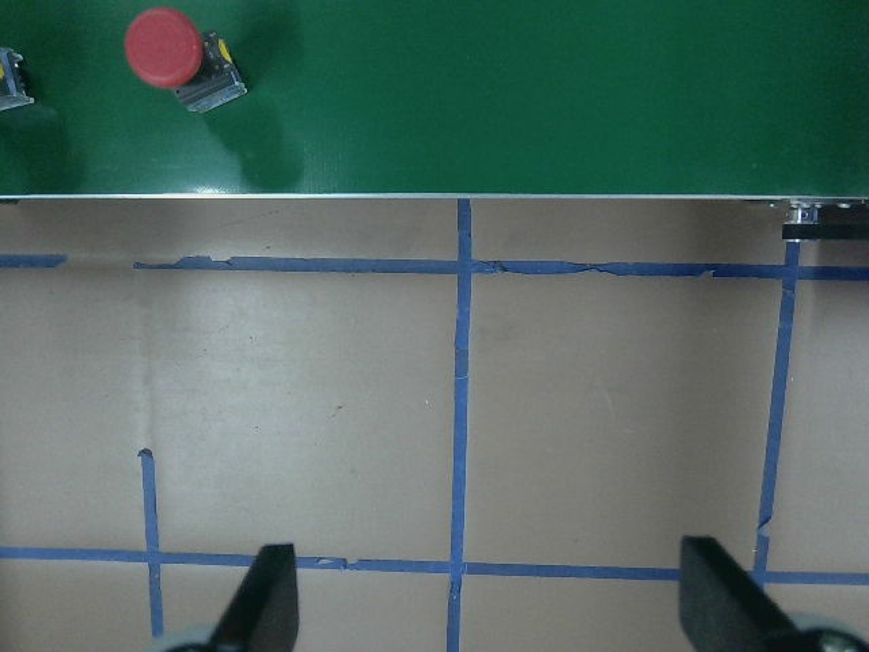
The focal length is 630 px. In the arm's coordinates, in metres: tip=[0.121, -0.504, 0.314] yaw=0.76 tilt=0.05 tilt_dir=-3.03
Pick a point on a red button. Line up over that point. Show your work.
Red button: pixel (166, 48)
Spot straight below the gripper: (470, 367)
Error right in the picture ≈ -0.157 m
Error up in the picture ≈ 0.192 m
Picture right, in the arm's axes = (cos(yaw), sin(yaw)) = (cos(0.76), sin(0.76)) = (0.725, 0.689)
Picture up, in the arm's axes = (-sin(yaw), cos(yaw)) = (-0.689, 0.725)
Move = error right * picture right + error up * picture up = -0.157 * (0.725, 0.689) + 0.192 * (-0.689, 0.725) = (-0.246, 0.031) m
New position = tip + move = (0.121, -0.504) + (-0.246, 0.031) = (-0.125, -0.473) m
Length of the move = sqrt((-0.246)^2 + 0.031^2) = 0.248 m
Lined up before moving (within 0.02 m)? 0.248 >= 0.02, so no
